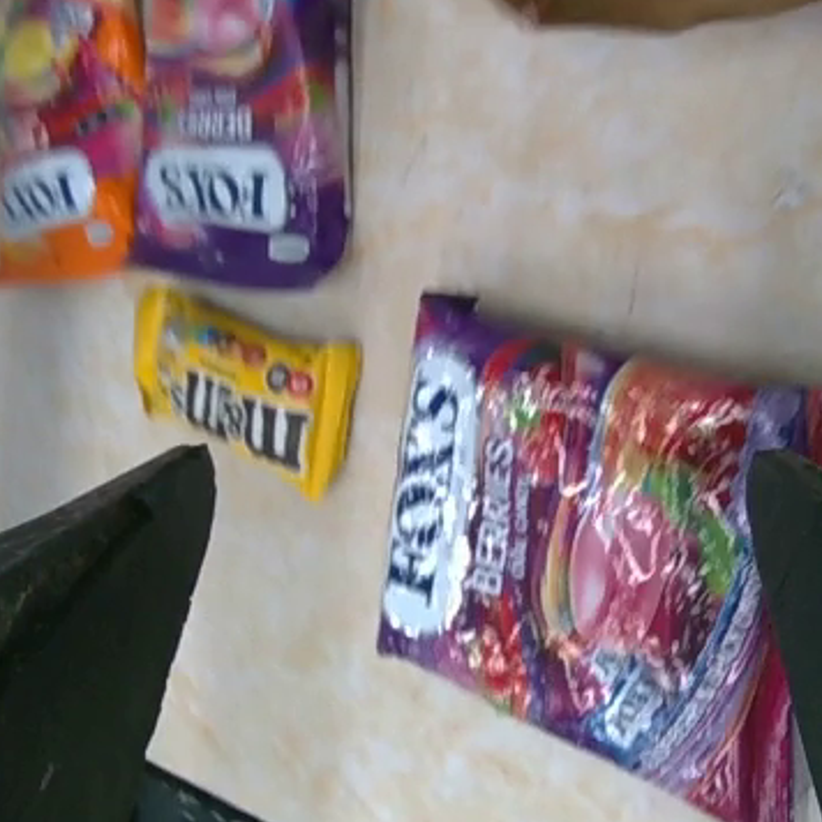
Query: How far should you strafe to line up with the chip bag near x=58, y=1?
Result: 214 millimeters to the left
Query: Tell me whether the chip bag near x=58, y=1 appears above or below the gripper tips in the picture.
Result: above
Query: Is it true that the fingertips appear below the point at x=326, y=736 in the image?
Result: no
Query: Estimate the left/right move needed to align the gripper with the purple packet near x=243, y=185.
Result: 102 millimeters to the left
